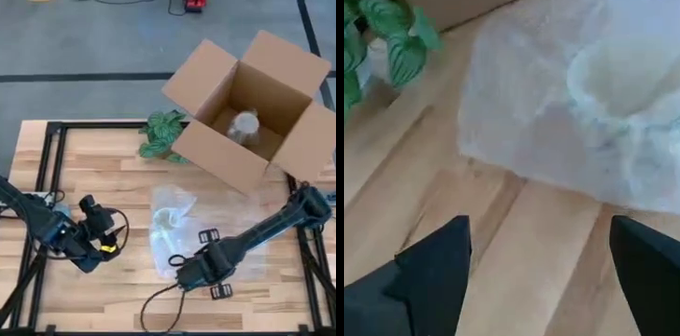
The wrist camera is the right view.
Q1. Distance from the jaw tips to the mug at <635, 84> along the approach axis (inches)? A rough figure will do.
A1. 5

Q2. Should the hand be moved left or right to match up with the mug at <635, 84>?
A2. right

